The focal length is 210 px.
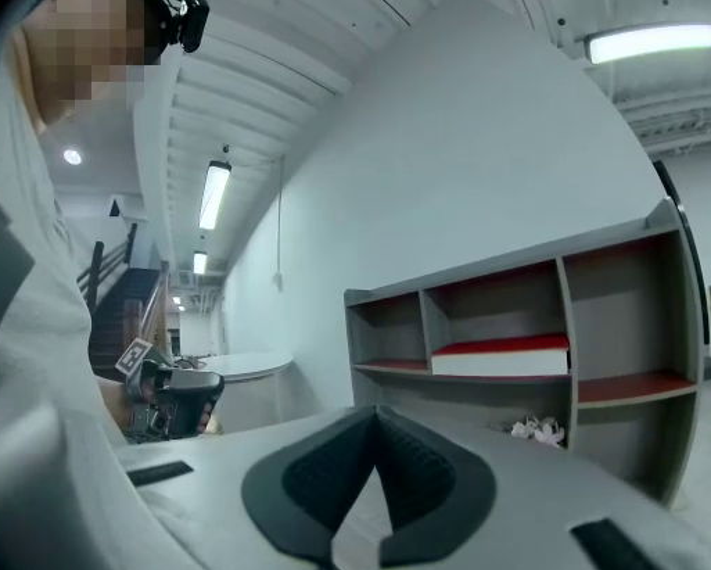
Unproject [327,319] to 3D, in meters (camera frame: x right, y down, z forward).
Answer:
(-0.141, 0.174, 1.044)

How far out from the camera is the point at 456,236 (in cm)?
56.8

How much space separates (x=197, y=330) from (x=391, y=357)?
215.40 inches

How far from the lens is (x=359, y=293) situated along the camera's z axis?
73.7 centimetres

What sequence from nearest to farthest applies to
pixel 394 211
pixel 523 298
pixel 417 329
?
pixel 523 298 → pixel 417 329 → pixel 394 211

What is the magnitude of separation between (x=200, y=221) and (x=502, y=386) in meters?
2.884

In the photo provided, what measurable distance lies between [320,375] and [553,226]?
115.1cm

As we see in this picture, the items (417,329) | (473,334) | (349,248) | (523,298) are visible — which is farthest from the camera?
(349,248)

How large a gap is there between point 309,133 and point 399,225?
1.322m

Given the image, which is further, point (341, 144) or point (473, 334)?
point (341, 144)

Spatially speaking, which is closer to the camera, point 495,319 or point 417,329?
point 495,319

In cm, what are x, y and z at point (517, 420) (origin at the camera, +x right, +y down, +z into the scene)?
(38.6, 32.9, 35.7)

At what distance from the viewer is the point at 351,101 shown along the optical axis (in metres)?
1.076

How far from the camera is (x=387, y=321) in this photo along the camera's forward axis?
0.729m

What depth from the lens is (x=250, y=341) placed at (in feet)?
7.294

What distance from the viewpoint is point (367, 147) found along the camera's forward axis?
2.984 feet

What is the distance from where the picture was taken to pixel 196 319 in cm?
444.4

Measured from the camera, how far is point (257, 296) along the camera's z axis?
2.027 m

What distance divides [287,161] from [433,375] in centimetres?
203.0

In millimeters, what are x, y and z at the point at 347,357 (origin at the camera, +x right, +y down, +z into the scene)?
(-41, 324, 911)

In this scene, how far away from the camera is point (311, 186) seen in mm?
1308

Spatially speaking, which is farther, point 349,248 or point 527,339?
point 349,248

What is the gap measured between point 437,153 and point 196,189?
2.619 metres
